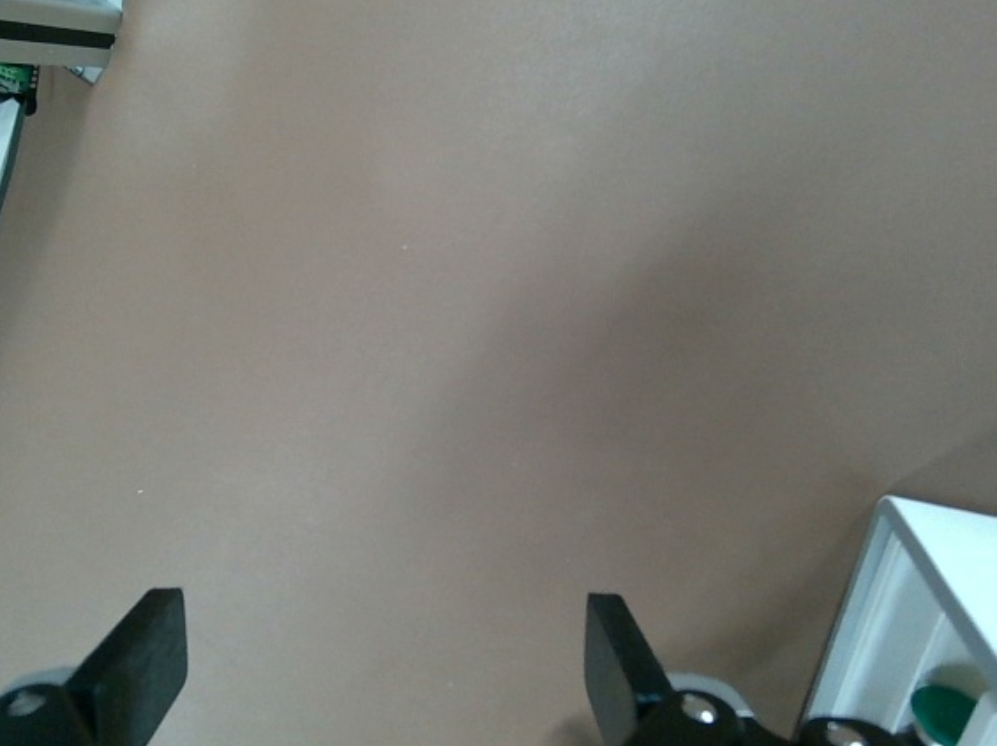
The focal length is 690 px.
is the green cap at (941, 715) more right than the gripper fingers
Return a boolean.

true

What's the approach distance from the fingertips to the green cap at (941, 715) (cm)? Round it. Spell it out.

twenty-two centimetres

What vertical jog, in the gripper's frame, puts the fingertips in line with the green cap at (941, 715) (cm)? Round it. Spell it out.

down by eighteen centimetres

